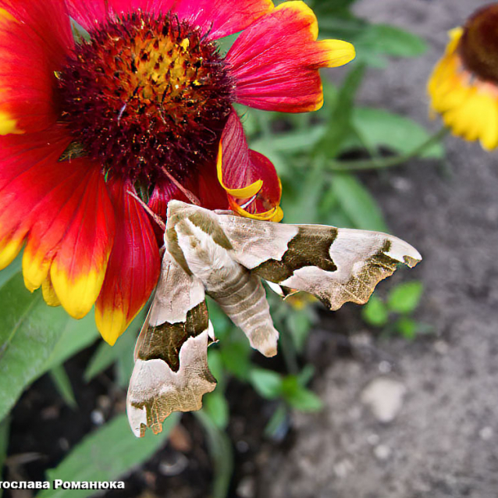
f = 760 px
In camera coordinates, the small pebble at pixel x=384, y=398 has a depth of 20.5 cm.
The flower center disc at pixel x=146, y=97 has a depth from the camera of 12.2 cm.
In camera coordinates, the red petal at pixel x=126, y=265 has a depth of 12.1 cm.
